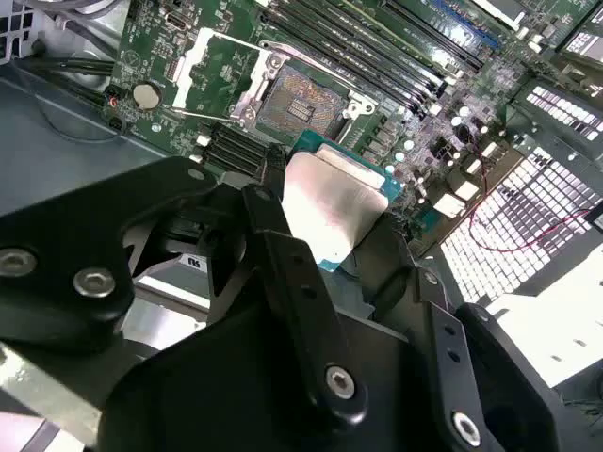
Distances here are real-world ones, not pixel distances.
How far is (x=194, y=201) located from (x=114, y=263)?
0.035 m

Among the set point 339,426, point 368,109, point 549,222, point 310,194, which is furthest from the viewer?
point 368,109

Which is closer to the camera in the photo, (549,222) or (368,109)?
(549,222)

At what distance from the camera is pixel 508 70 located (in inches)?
11.14

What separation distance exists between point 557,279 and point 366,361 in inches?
7.66

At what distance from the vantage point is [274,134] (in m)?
0.315

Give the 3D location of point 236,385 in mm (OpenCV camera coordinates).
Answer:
(-10, 26, 60)

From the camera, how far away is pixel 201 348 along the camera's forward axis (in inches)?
2.50

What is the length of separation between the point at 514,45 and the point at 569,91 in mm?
46

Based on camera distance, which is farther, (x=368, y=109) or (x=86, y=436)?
(x=368, y=109)

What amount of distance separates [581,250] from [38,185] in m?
0.325

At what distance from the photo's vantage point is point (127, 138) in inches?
12.39

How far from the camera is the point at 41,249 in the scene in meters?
0.064

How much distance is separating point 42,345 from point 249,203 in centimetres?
5.8

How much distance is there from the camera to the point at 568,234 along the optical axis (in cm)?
22.7

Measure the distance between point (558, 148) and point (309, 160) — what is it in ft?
0.698

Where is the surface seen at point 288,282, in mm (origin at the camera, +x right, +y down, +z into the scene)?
(-2, 12, 77)

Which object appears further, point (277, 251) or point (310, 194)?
point (310, 194)

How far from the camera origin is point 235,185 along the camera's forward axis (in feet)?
0.381

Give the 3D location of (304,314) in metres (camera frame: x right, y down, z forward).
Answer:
(0.001, 0.017, 0.071)

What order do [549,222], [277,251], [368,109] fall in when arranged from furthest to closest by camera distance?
[368,109] → [549,222] → [277,251]

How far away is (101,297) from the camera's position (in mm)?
61

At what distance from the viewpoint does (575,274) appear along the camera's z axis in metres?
0.211
